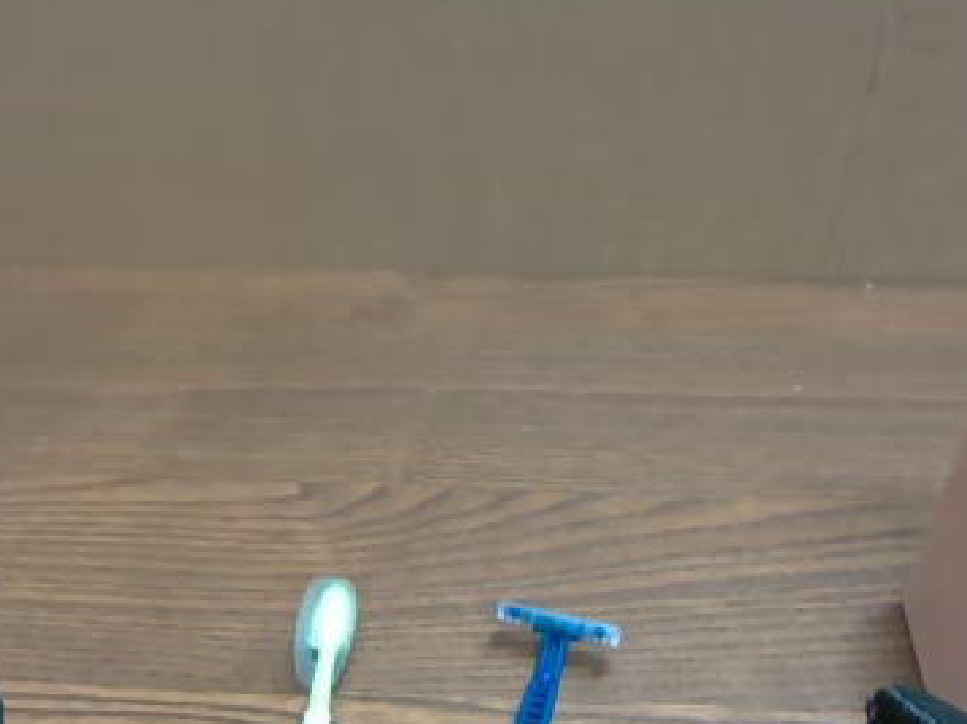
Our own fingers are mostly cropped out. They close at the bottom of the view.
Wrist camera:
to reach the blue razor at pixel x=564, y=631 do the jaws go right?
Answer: yep
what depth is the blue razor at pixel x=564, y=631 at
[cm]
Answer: I'd estimate 30.9 centimetres.
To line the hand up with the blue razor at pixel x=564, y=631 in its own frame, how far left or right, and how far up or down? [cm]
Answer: Move the gripper 4.4 centimetres right and 13.5 centimetres down.
